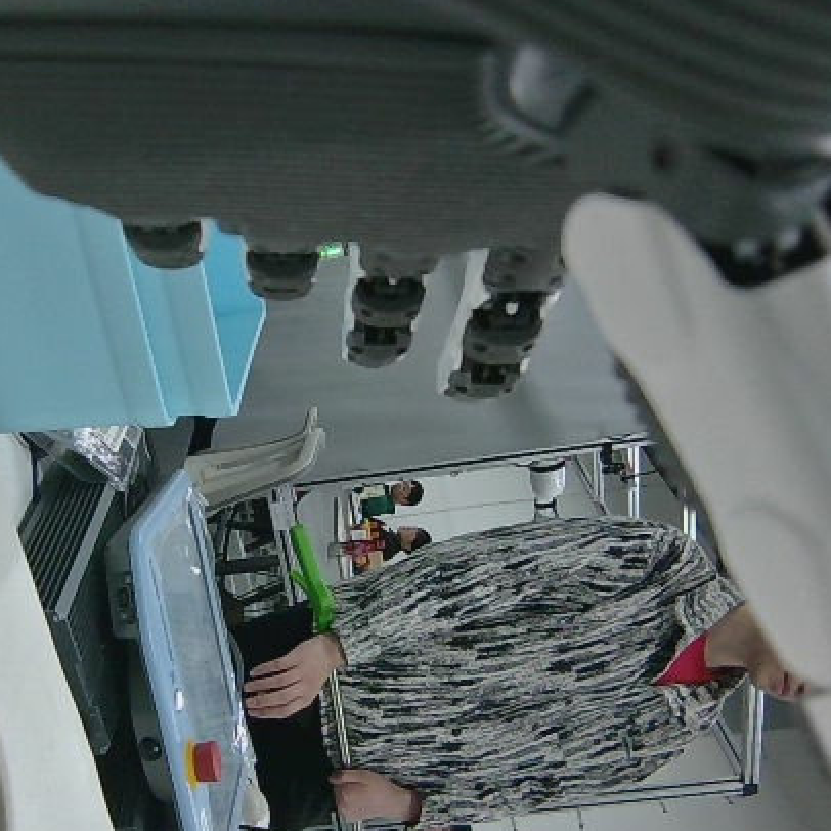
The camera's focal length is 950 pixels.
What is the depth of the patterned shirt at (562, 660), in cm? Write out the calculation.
True span: about 56.8 cm
Opposite edges: (343, 701), (694, 637)
Span in the image = sqrt((694 - 343)^2 + (701 - 637)^2) = 357 px
Distance from the camera = focal length * true span / span in the image = 950 * 56.8 / 357 = 151.1 cm
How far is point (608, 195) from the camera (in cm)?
7.8
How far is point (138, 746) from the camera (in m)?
0.662
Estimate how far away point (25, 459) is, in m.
0.704
